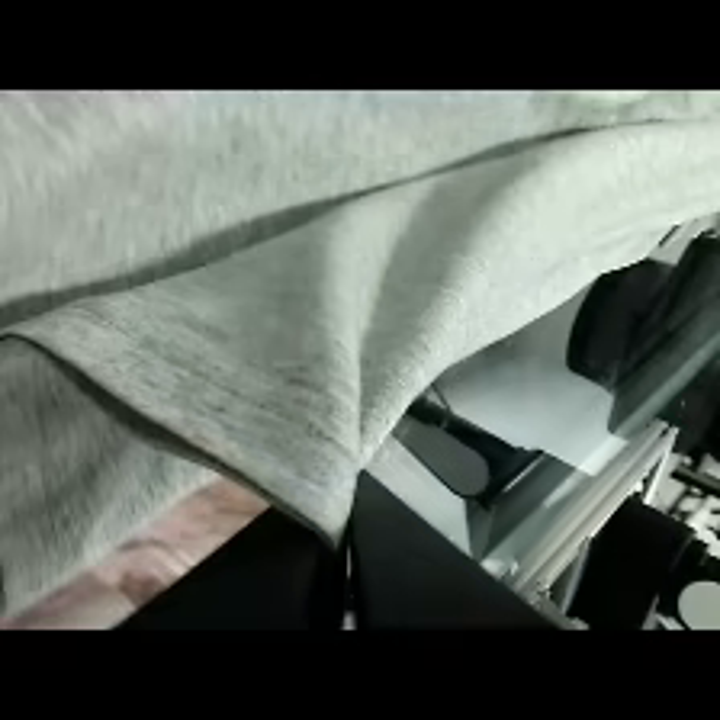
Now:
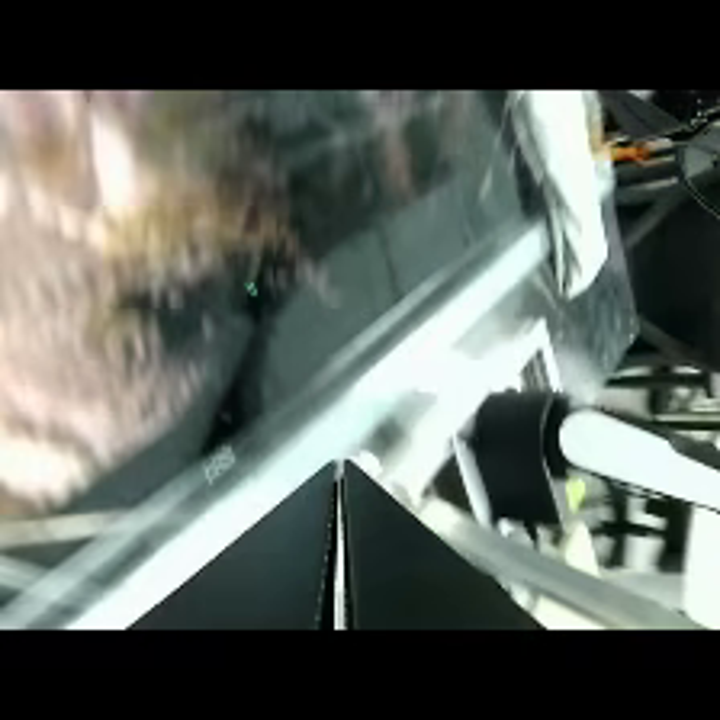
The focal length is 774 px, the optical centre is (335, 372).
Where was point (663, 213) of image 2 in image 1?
out of view
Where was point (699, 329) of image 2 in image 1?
out of view
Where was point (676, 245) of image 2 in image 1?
out of view
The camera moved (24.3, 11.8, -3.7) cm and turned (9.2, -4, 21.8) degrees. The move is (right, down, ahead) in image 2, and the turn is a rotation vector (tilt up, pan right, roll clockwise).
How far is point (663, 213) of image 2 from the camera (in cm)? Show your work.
In image 1: out of view, so can't triangulate
Depth: about 163.1 cm
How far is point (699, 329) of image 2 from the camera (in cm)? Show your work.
In image 1: out of view, so can't triangulate
Depth: about 155.5 cm
